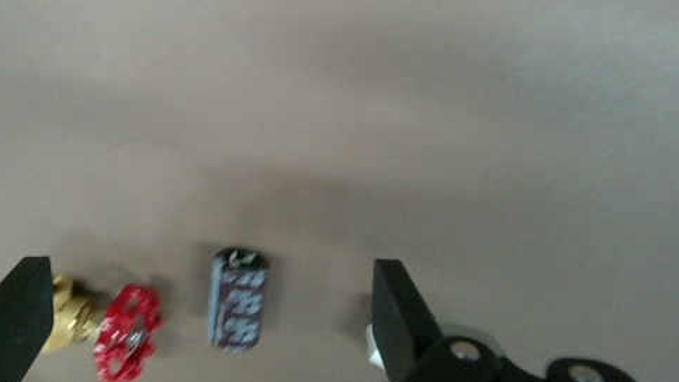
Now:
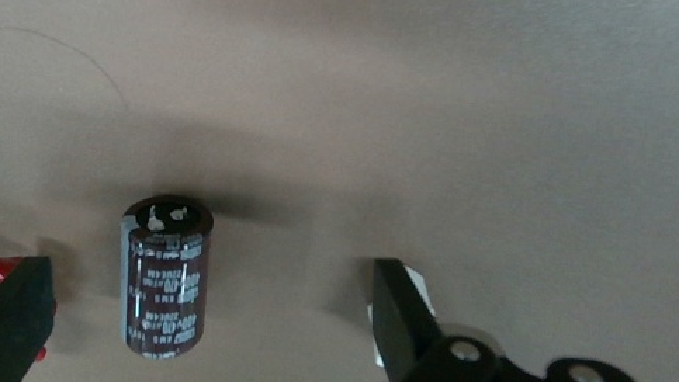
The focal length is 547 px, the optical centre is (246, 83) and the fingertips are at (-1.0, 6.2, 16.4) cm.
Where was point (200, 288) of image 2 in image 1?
[261, 305]
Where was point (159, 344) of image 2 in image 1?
[233, 342]
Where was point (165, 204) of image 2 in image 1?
[241, 250]
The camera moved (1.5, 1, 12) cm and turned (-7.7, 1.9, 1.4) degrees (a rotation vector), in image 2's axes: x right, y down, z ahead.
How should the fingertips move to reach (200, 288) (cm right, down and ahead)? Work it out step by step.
In image 1: (261, 305)
Lens distortion: small
Without the rotation = (261, 305) rotated by (7.7, -1.9, -1.4) degrees = (247, 223)
Parallax in y = 223 - 288 = -65 px
Pixels from centre = 223 - 83 = 140 px
Depth = (focal length * move down - pixels from centre * move ahead) / parallax = (547 * 1 - 140 * 12) / (-65) = (547 - 1680) / (-65) = -1133 / (-65) = 17.4 cm
Right of the camera = (x - centre x) * depth / focal length = (200 - 246) * 17.4 / 547 = -1.5 cm
Down from the camera = (y - centre y) * depth / focal length = (288 - 83) * 17.4 / 547 = 6.5 cm
Offset = (right, down, depth) - fingertips = (-1.5, 6.5, 17.4) - (-1.0, 6.2, 16.4) = (-0.5, 0.3, 1.0) cm
Between the fingers? maybe
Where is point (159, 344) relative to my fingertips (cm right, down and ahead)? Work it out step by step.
In image 1: (233, 342)
Lens distortion: small
Without the rotation = (233, 342) rotated by (7.7, -1.9, -1.4) degrees = (221, 258)
Parallax in y = 258 - 344 = -86 px
Pixels from centre = 258 - 83 = 175 px
Depth = (focal length * move down - pixels from centre * move ahead) / parallax = (547 * 1 - 175 * 12) / (-86) = (547 - 2100) / (-86) = -1553 / (-86) = 18.1 cm
Right of the camera = (x - centre x) * depth / focal length = (159 - 246) * 18.1 / 547 = -2.9 cm
Down from the camera = (y - centre y) * depth / focal length = (344 - 83) * 18.1 / 547 = 8.6 cm
Offset = (right, down, depth) - fingertips = (-2.9, 8.6, 18.1) - (-1.0, 6.2, 16.4) = (-1.9, 2.4, 1.7) cm
Between the fingers? no
